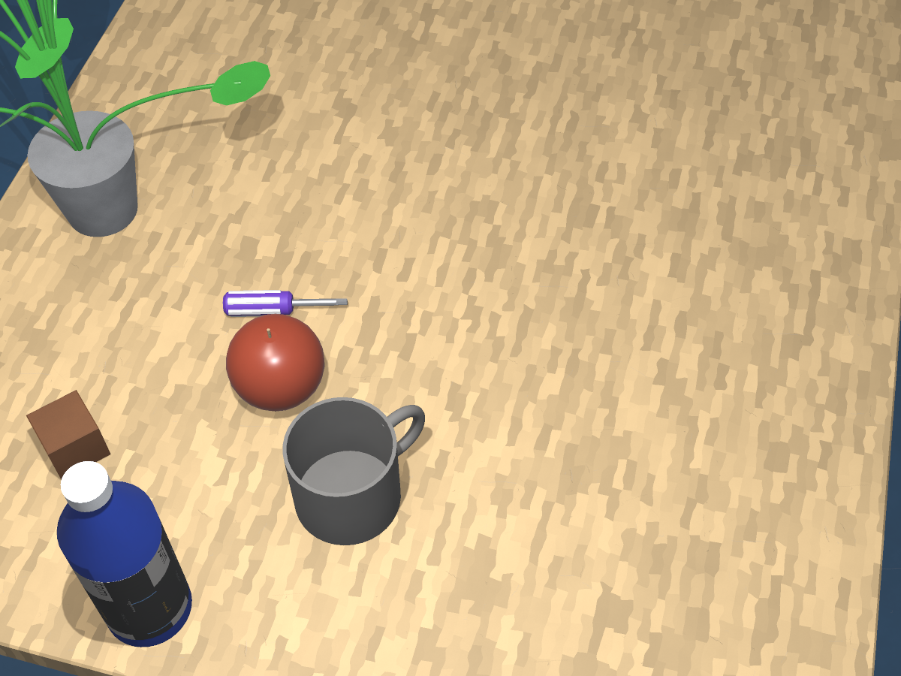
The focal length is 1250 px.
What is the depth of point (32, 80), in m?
2.194
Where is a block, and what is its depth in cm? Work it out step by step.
Position in the image: (68, 433)
Opposite edges: (44, 447), (94, 420)
Size in pixels = √((94 − 44)² + (447 − 420)²) = 57 px
Physical size ≈ 4.4 cm
Depth = focal length × physical size ÷ size in pixels = 1250 × 4.4 ÷ 57 = 96.5 cm
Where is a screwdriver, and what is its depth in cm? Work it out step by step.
Position in the image: (268, 303)
Opposite edges: (223, 303), (347, 303)
Size in pixels = 347 − 223 = 124 px
Physical size ≈ 10.9 cm
Depth = focal length × physical size ÷ size in pixels = 1250 × 10.9 ÷ 124 = 109.9 cm
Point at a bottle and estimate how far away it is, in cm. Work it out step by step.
Position in the image: (122, 556)
Opposite edges: (76, 574), (165, 530)
Size in pixels = √((165 − 76)² + (574 − 530)²) = 99 px
Physical size ≈ 6.5 cm
Depth = focal length × physical size ÷ size in pixels = 1250 × 6.5 ÷ 99 = 82.1 cm
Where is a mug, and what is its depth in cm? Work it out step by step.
Position in the image: (345, 463)
Opposite edges: (341, 545), (357, 398)
Size in pixels = √((357 − 341)² + (545 − 398)²) = 148 px
Physical size ≈ 11.7 cm
Depth = focal length × physical size ÷ size in pixels = 1250 × 11.7 ÷ 148 = 98.8 cm
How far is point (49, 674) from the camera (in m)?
1.583
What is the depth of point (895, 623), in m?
1.617
